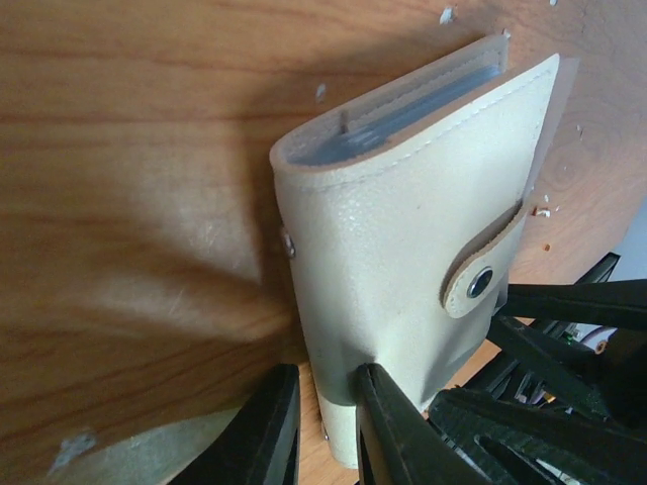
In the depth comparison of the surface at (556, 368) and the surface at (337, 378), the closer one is the surface at (337, 378).
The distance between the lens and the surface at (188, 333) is 2.7 inches.
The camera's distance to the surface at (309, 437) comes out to 4.7 inches.
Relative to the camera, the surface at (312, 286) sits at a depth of 2.8 inches.
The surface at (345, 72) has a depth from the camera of 2.8 inches.
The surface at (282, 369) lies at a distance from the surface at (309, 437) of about 1.8 inches.
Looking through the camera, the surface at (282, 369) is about 3.4 inches away.
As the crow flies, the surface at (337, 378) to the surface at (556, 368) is 4.4 inches.
